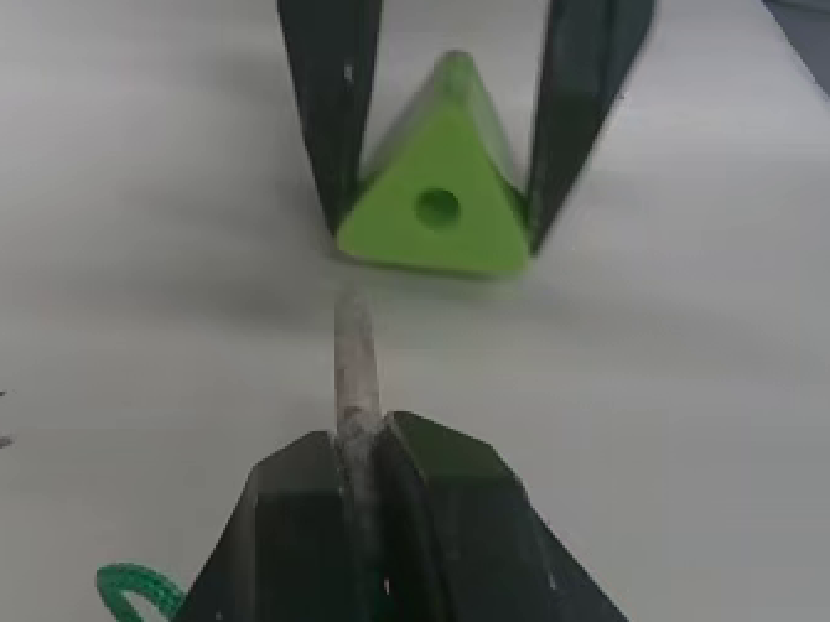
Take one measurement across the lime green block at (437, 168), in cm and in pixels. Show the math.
True span ≈ 2.5 cm
Edges: (385, 143), (518, 209)
Span in pixels = sqrt((518 - 385)^2 + (209 - 143)^2) = 148 px
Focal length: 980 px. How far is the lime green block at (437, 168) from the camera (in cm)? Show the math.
Depth = focal length * true span / span in pixels = 980 * 2.5 / 148 = 16.6 cm
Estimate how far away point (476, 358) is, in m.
0.16
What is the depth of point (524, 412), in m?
0.15
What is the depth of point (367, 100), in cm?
16.8
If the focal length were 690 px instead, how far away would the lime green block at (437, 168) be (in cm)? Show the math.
Depth = focal length * true span / span in pixels = 690 * 2.5 / 148 = 11.7 cm
